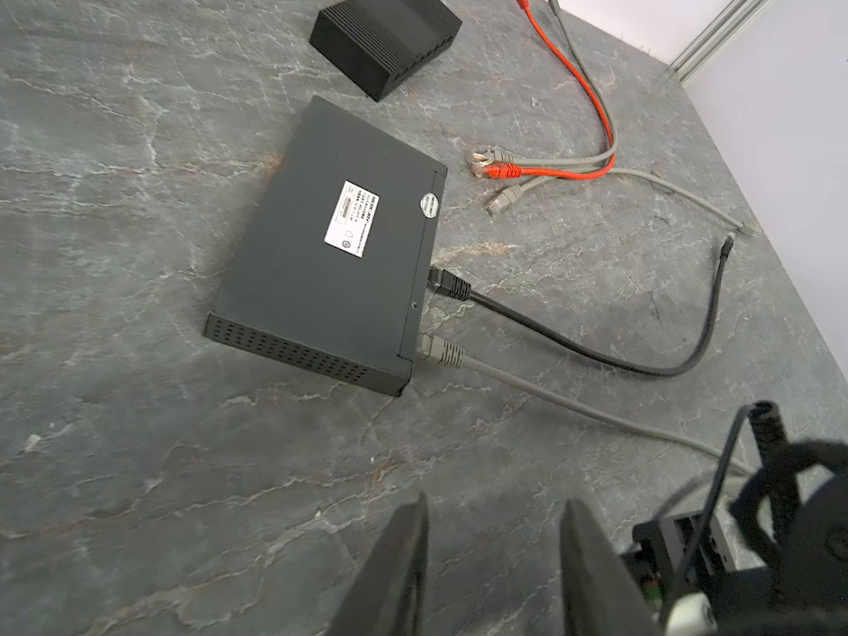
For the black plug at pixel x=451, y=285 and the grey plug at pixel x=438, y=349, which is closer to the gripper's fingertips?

the grey plug

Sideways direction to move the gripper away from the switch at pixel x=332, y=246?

right

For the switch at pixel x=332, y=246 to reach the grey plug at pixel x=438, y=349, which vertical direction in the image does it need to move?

down

